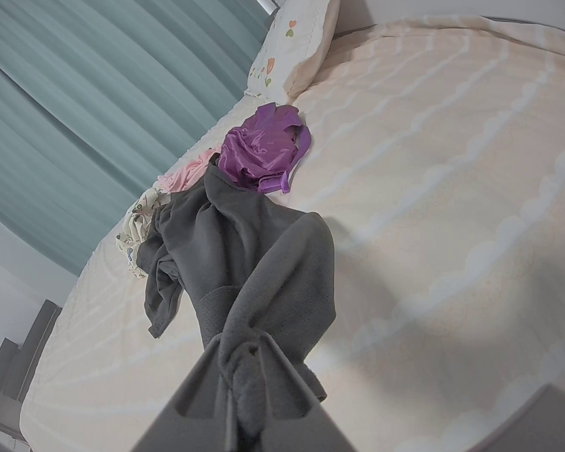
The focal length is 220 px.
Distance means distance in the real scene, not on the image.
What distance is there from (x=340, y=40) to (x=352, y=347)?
764mm

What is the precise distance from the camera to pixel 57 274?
1.762 m

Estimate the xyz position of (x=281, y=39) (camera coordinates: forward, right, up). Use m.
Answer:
(0.457, 0.018, 0.466)

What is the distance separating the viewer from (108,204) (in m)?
1.569

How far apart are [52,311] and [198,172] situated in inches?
112.58

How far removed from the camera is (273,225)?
21.4 cm

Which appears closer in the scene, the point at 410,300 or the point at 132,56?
the point at 410,300

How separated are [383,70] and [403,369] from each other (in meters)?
0.441

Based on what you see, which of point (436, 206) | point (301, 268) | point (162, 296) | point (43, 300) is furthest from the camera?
point (43, 300)

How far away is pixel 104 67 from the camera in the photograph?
3.084ft

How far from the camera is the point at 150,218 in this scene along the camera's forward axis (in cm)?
41.5

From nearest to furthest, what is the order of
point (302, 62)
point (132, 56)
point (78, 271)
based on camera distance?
point (302, 62) < point (132, 56) < point (78, 271)

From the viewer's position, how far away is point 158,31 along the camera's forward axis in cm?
93.1

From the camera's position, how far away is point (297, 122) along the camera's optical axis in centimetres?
36.1

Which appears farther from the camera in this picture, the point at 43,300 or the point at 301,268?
the point at 43,300

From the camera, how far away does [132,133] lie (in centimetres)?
128.0

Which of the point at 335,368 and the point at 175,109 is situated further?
the point at 175,109

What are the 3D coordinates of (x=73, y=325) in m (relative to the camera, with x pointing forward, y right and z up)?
(0.559, -0.764, -0.397)

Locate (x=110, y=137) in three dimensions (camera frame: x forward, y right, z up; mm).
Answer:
(1241, -1244, 660)

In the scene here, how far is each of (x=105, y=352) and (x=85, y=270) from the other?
1269mm

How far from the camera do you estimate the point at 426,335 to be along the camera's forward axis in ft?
0.389

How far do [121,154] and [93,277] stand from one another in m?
1.029

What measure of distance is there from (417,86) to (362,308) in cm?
30.0
